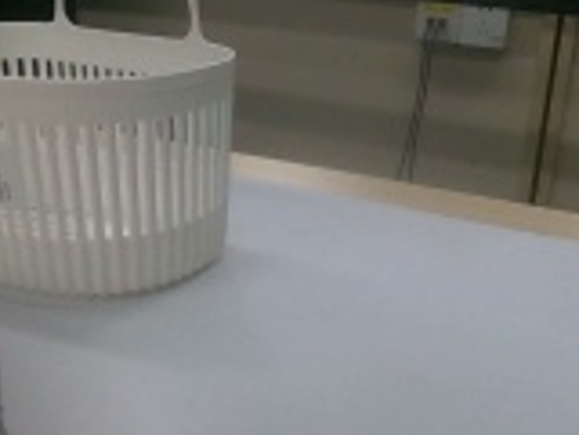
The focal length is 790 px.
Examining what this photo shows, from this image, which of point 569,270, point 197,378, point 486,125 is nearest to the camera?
point 197,378

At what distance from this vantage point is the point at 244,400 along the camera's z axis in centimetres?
28.6

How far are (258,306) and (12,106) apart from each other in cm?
13.2

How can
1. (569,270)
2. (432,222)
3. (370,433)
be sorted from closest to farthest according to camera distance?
(370,433)
(569,270)
(432,222)

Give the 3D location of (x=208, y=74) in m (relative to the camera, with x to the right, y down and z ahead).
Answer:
(-0.034, -0.061, 0.342)

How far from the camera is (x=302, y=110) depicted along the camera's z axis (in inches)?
67.32

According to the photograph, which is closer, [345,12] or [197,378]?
[197,378]

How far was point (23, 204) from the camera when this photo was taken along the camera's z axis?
336 mm

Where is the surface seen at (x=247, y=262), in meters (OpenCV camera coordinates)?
(-0.020, 0.023, 0.393)

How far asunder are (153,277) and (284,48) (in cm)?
137.5

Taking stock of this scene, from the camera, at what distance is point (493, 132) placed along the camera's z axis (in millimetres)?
1542

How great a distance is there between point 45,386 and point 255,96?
4.908 feet

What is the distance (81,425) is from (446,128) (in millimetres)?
1386

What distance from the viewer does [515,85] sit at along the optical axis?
1492 millimetres

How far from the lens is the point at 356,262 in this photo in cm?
39.4

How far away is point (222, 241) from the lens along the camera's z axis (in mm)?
394

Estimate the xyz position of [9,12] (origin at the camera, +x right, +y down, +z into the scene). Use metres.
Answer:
(-0.522, -0.381, 1.501)

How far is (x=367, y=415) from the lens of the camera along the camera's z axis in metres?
0.28

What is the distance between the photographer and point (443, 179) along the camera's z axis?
63.62 inches

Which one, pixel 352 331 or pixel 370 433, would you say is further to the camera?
pixel 352 331

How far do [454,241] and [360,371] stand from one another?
14.1 centimetres

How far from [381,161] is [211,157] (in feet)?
4.36

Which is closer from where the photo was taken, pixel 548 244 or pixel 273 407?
pixel 273 407
